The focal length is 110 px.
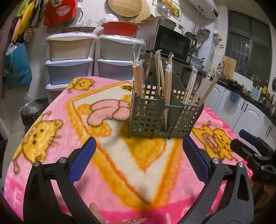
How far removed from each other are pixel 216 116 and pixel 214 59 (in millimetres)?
1930

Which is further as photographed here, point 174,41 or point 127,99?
point 174,41

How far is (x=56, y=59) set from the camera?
472mm

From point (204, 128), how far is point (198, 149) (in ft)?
1.097

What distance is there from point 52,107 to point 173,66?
165.3 cm

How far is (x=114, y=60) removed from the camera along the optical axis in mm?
659

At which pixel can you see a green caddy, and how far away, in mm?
[164, 117], 260 mm

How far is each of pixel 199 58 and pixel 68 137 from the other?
5.585 ft

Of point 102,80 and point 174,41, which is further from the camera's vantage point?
point 174,41

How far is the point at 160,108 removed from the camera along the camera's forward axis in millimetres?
222

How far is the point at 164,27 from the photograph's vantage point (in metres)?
0.672

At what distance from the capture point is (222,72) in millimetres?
1403

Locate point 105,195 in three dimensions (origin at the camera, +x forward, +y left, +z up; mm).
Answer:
(122, 50, -137)

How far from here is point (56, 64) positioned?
45.9 cm

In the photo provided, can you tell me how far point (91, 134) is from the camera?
0.233m

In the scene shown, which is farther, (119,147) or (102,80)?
(102,80)

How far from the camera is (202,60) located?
4.259ft

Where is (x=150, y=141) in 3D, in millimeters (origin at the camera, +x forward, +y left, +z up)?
(252, -32, -78)
